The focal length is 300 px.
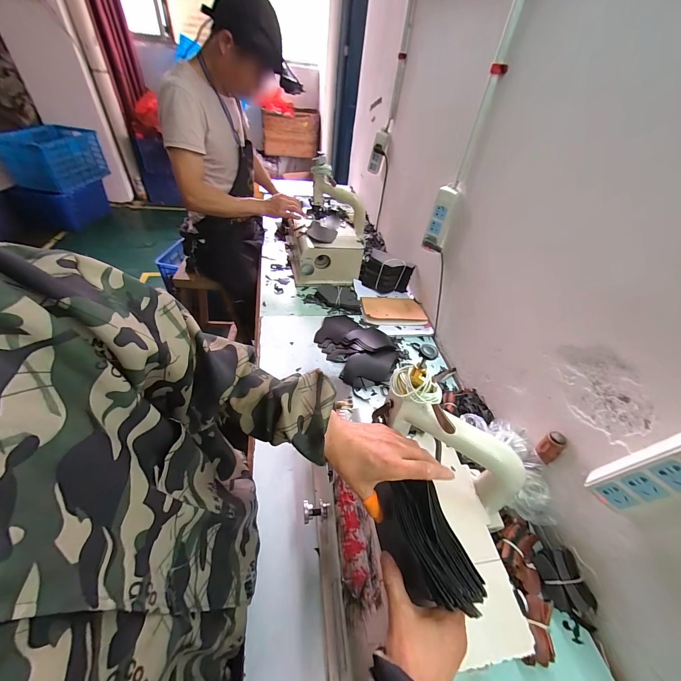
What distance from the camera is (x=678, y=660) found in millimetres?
362

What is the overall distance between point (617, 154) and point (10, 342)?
98.4 cm

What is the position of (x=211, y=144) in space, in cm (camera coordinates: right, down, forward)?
(-38.0, -57.4, 86.7)

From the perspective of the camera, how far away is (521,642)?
34.8cm

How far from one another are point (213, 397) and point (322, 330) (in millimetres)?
540

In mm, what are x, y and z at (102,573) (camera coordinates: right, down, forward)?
(-157, 154, 195)

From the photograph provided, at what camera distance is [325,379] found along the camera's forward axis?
1.196 feet

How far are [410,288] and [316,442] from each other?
851 millimetres

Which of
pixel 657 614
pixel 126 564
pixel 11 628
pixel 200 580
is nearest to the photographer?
pixel 11 628

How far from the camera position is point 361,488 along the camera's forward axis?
1.159 feet

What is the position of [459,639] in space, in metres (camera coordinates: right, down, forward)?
(0.112, 0.283, 0.280)

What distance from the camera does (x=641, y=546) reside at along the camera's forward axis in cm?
41.4

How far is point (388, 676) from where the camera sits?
0.253 metres

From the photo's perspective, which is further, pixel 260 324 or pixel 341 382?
pixel 260 324

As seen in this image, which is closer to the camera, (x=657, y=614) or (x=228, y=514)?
(x=228, y=514)

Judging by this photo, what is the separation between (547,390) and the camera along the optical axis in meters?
0.541

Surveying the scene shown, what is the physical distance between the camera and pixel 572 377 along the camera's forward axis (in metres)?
0.498

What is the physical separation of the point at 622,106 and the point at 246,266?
102.1 centimetres

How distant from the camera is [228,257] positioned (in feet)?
3.472

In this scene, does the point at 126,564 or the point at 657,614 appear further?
the point at 657,614

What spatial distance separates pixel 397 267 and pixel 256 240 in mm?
569

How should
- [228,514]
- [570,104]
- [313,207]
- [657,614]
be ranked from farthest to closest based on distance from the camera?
[313,207] > [570,104] > [657,614] > [228,514]

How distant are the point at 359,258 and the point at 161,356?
0.827 meters
